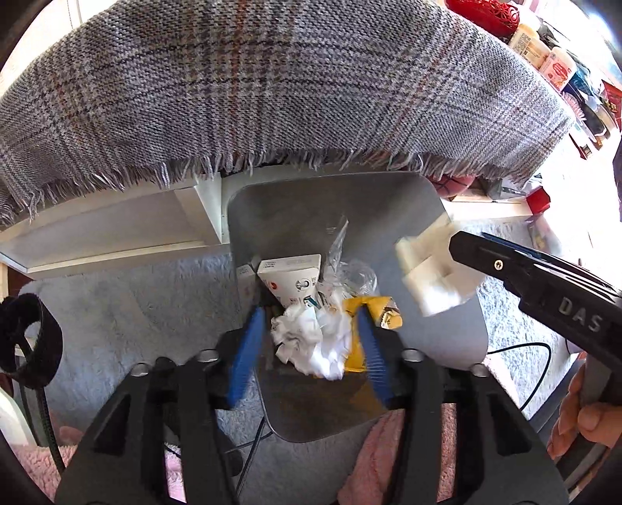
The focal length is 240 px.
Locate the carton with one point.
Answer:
(435,272)

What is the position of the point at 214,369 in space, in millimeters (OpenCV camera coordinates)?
(-33, 40, 69)

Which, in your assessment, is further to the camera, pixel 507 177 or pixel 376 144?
pixel 507 177

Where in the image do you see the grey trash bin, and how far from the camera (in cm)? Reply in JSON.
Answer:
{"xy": [280, 209], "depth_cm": 18.0}

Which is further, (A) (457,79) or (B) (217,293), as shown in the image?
(B) (217,293)

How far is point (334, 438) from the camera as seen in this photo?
0.995 ft

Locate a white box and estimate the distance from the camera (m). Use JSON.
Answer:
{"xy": [292, 280], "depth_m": 0.260}

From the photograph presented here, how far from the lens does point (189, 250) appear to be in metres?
0.354

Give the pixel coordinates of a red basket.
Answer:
(485, 15)

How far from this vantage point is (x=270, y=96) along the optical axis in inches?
4.89

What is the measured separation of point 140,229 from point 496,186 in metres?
0.687

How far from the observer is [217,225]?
0.328 meters

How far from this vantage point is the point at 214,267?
380 mm

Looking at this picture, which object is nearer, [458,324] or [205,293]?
[458,324]

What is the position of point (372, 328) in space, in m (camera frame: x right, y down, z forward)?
(0.027, 0.034, 0.100)

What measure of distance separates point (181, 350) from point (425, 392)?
384mm

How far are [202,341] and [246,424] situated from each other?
0.155 meters

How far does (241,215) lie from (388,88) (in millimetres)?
140

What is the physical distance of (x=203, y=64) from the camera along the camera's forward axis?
9.1cm

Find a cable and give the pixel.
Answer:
[549,358]

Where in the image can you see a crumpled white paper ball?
[311,342]

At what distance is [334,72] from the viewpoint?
11.5 centimetres

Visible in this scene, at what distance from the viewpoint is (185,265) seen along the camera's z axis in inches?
14.63
